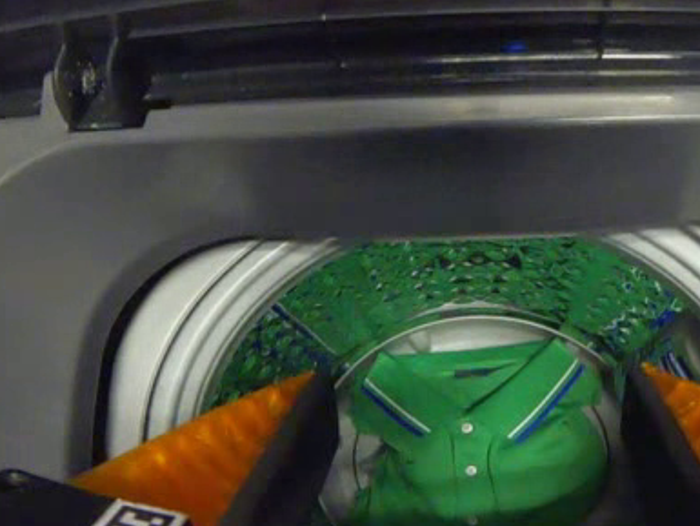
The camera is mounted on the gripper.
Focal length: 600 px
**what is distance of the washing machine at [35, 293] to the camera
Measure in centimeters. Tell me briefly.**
18.4 cm or so.

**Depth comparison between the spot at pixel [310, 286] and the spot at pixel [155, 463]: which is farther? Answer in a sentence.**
That's the spot at pixel [310, 286].

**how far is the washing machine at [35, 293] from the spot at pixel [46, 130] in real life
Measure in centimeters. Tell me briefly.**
Just about 6.2 cm.

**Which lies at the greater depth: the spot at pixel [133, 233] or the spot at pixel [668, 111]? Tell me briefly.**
Looks like the spot at pixel [133, 233].

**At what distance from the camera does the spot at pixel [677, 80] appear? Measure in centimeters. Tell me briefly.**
Roughly 13.4 cm from the viewpoint.

